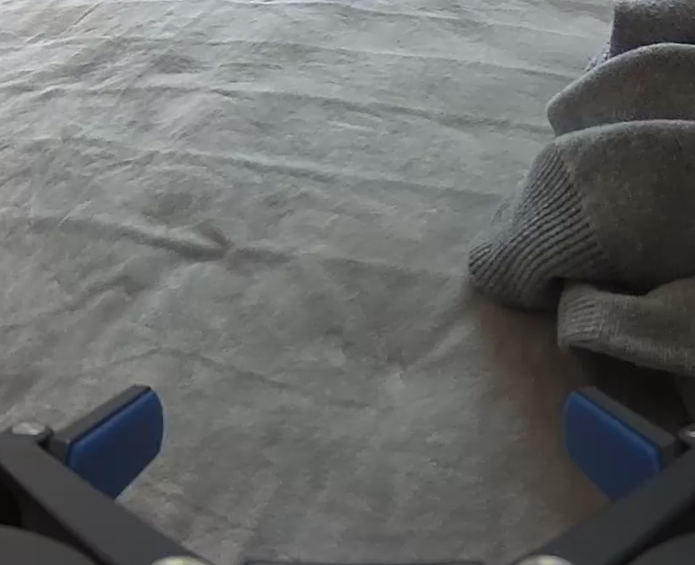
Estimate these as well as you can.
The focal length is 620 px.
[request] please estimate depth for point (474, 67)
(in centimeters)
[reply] Around 36cm.
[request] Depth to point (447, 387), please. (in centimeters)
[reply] Around 23cm.
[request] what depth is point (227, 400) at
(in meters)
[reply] Around 0.23m.
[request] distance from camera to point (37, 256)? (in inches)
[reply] Around 11in.
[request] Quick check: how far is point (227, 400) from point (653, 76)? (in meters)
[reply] Around 0.20m.
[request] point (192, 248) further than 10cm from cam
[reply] Yes.
